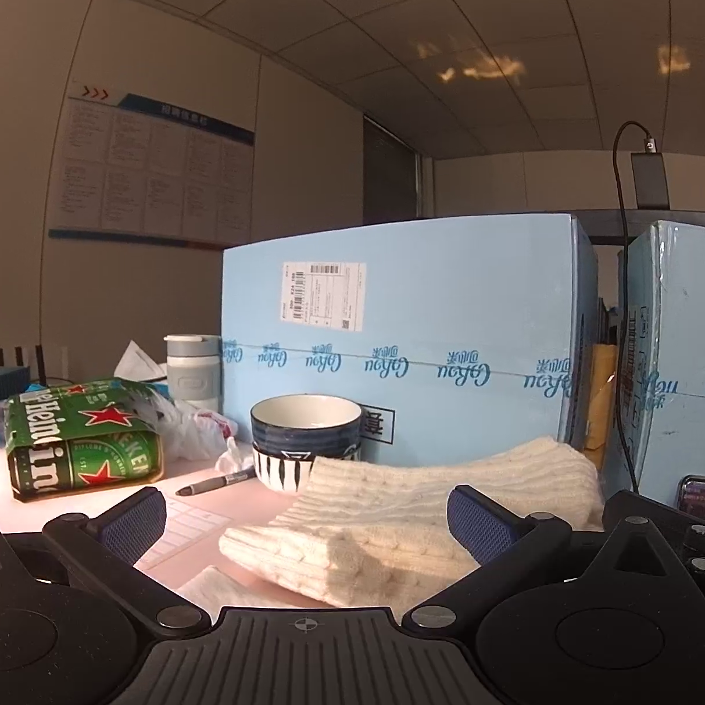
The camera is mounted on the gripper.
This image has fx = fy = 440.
Where, right or left, would the green beer pack be in a top-bottom flipped copy of the picture?
Answer: Left
If a hand at the photo's centre retreats from the green beer pack, does it go right or left?
Answer: Right
